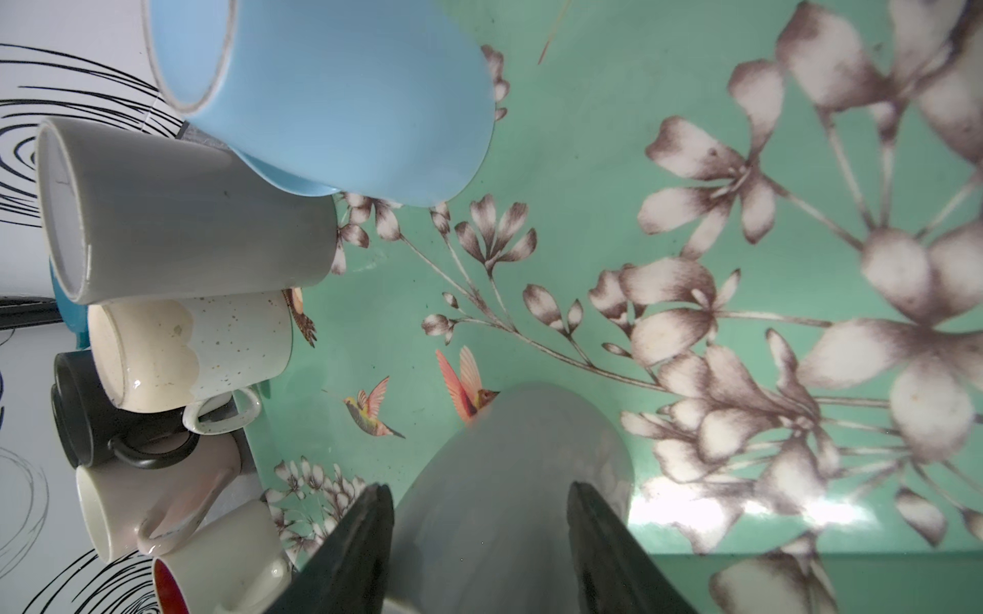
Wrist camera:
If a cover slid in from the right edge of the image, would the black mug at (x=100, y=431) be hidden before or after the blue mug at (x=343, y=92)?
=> after
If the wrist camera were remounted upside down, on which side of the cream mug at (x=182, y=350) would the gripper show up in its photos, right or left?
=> left
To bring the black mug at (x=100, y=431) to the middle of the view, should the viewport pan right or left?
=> left
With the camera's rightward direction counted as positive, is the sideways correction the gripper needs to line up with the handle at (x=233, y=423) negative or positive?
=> negative
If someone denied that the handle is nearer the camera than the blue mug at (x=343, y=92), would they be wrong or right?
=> right
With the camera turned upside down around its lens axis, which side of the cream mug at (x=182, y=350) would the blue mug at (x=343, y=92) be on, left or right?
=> left
